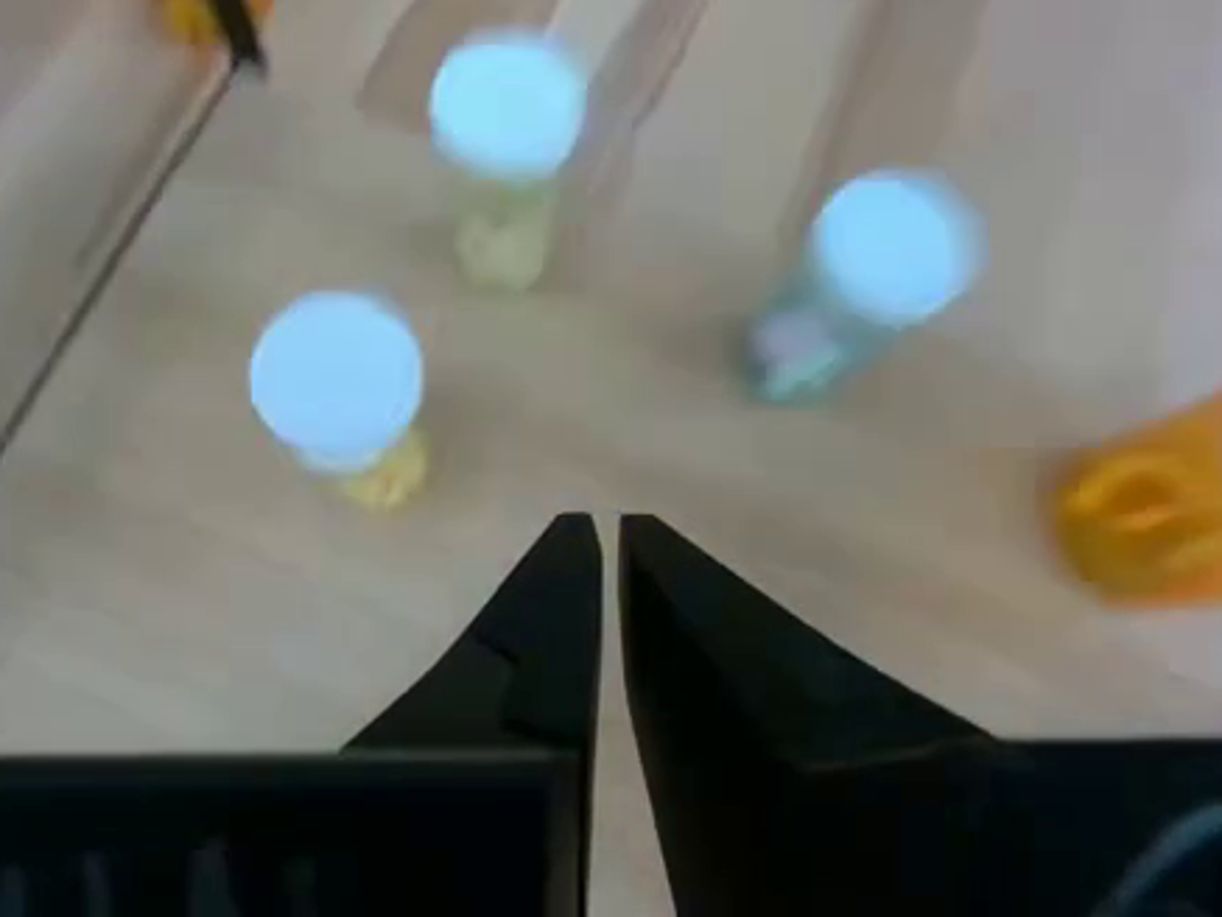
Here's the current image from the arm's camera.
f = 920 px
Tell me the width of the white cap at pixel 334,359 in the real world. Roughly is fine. Roughly 3 centimeters.
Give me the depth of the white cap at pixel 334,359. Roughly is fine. Estimated at 14 centimeters.
